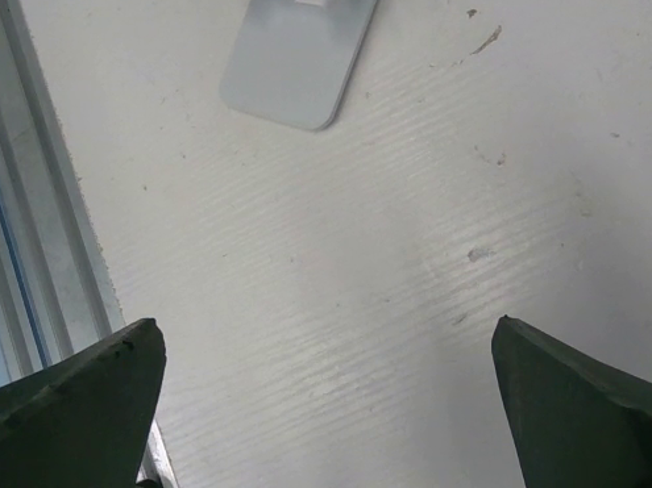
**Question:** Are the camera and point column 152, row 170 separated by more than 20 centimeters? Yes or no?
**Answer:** yes

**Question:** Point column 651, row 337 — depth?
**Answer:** approx. 23 centimeters

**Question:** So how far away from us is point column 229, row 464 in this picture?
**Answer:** approx. 29 centimeters

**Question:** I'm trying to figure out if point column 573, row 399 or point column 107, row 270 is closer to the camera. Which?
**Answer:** point column 573, row 399

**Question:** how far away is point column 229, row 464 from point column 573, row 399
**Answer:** approx. 23 centimeters

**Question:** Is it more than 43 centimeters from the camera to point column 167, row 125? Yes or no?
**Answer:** no

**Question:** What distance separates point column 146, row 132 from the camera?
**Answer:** approx. 33 centimeters

